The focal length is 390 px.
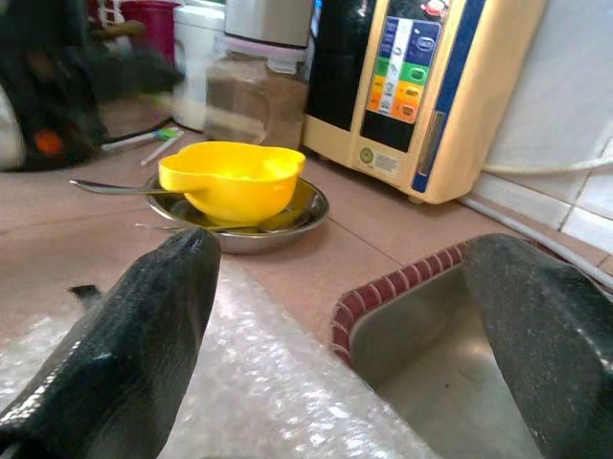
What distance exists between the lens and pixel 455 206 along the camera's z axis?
0.49 m

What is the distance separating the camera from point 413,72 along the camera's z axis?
405mm

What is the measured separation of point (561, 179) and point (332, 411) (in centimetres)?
45.5

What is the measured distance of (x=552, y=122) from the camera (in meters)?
0.47

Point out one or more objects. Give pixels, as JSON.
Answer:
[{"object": "yellow bowl", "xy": [234, 178]}]

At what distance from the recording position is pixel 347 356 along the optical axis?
23.9 cm

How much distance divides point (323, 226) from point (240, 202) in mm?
105

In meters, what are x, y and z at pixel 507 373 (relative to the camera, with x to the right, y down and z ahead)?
(0.044, 0.033, 0.082)

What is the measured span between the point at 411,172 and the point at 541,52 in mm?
228

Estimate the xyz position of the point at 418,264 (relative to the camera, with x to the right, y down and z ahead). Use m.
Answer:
(0.103, 0.038, 0.350)

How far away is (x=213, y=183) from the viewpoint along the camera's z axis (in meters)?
0.30

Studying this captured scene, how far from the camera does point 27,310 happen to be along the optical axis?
227 mm

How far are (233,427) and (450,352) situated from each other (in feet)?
1.18

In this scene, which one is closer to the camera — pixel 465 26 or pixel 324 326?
pixel 324 326

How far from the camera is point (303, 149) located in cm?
56.1

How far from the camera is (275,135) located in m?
0.51

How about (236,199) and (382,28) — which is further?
(382,28)

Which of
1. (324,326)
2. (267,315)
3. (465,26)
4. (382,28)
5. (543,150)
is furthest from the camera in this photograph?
(543,150)
